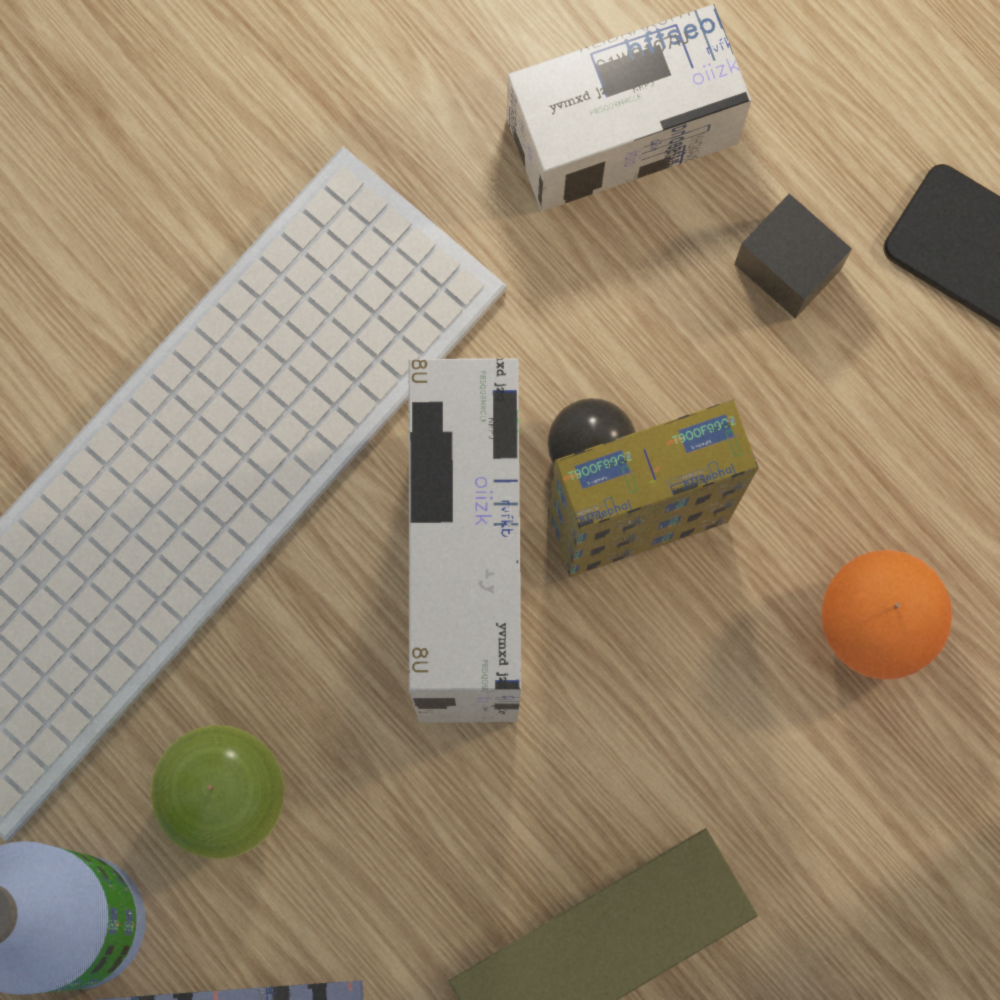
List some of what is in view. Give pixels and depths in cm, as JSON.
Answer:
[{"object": "block", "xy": [792, 255], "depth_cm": 152.4}, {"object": "keyboard", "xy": [213, 460], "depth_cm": 153.3}]

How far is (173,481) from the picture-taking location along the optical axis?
5.032 ft

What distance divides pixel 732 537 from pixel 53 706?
406 millimetres

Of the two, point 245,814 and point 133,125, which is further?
point 133,125

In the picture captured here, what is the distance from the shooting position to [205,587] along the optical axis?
1520mm

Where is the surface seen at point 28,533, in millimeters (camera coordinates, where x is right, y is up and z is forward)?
(-273, -19, 1525)

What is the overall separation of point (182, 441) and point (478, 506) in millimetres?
257

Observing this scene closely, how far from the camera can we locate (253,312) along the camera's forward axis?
1548mm

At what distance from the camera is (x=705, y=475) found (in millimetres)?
1368

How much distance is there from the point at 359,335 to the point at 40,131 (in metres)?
0.234

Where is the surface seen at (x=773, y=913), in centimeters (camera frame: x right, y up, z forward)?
(15.7, -23.7, 150.7)

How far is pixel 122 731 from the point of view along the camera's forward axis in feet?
4.997

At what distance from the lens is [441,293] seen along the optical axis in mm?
1550

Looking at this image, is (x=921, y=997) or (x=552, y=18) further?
(x=552, y=18)

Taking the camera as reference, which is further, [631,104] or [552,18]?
[552,18]

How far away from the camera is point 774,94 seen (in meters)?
1.590

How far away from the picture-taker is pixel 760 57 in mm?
1594

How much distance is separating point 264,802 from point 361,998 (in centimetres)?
13.2
